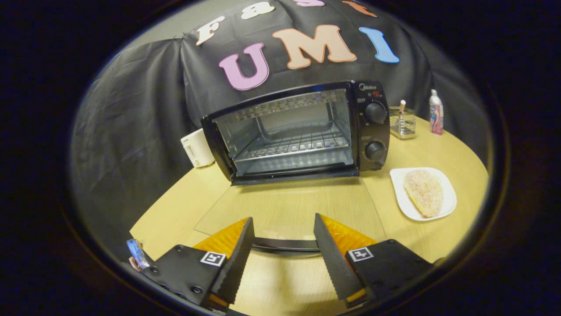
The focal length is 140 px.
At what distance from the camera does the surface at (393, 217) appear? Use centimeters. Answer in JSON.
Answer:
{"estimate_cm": 15.8}
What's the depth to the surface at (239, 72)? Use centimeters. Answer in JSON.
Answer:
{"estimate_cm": 60.7}
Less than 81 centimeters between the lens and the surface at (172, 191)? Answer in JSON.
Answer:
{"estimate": true}
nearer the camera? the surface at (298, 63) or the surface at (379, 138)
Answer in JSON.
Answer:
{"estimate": "surface at (379, 138)"}
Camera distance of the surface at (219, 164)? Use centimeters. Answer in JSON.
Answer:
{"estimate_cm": 29.3}
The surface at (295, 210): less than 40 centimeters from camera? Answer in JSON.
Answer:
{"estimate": true}
